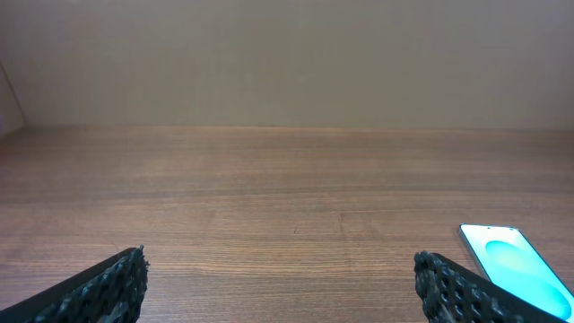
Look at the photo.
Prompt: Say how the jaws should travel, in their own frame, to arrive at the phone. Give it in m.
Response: 0.238 to the right / 0.159 down / 0.157 forward

